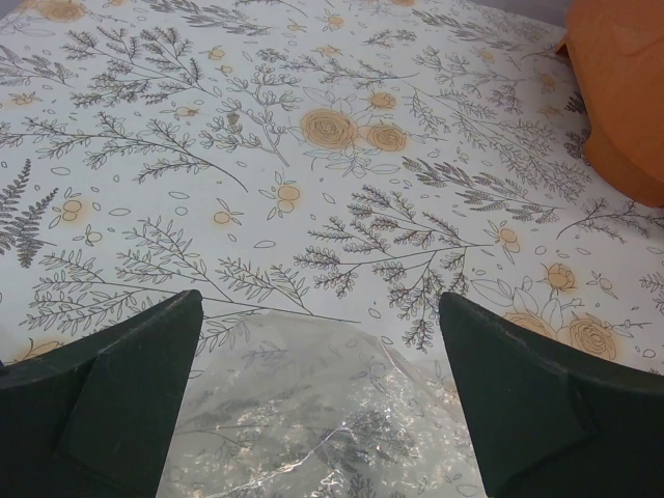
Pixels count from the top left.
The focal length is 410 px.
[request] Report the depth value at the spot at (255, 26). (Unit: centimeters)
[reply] Roughly 32.8 cm from the viewpoint.
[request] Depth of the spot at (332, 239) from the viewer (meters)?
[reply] Its depth is about 0.231 m.
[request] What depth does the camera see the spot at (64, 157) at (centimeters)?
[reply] Looks like 23.1 cm.
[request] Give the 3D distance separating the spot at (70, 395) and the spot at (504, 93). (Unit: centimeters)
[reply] That's roughly 36.2 cm.
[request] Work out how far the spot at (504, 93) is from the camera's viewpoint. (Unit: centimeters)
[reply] 33.3 cm from the camera.
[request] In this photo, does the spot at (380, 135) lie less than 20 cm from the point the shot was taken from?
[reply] No.
